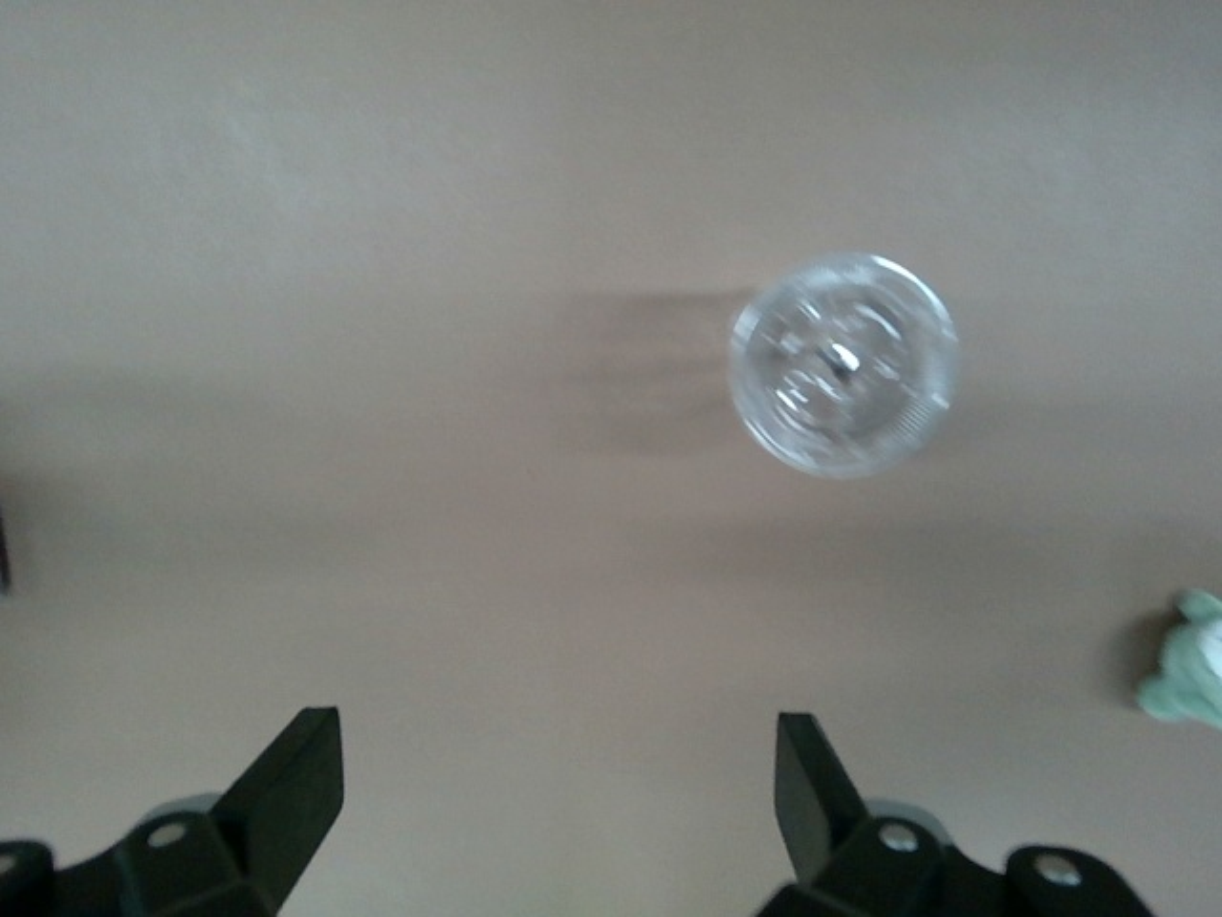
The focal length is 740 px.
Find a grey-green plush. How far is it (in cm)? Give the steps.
Position in the image: (1188, 660)
Endpoints: (1179, 595), (1179, 721)
Apparent size = 721 - 595 = 126 px
Real size: about 8.7 cm
Distance from the camera = focal length * real size / apparent size = 740 * 8.7 / 126 = 51.1 cm
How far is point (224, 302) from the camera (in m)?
0.46
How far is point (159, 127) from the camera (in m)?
0.43
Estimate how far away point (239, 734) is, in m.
0.55
